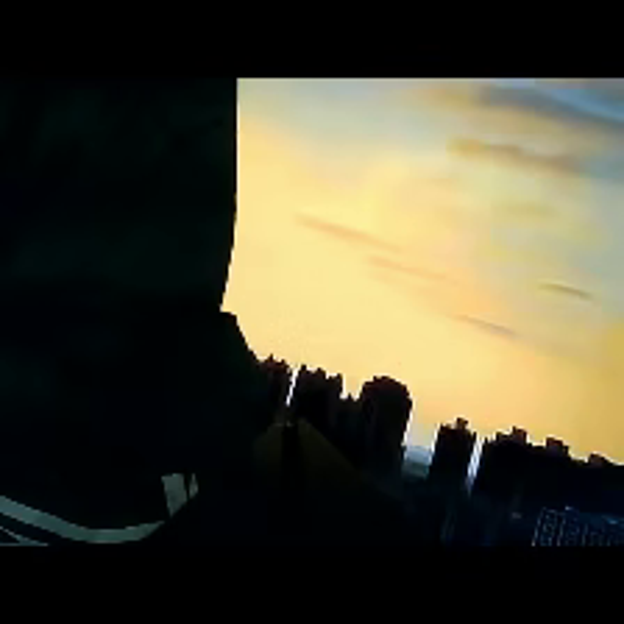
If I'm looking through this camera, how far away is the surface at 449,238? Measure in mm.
480 millimeters.
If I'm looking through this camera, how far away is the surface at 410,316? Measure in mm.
477 millimeters.
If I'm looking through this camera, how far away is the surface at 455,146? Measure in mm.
485 millimeters.
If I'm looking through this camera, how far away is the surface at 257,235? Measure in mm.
482 millimeters.
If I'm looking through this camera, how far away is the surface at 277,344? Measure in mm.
478 millimeters.
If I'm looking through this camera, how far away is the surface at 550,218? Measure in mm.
477 millimeters.
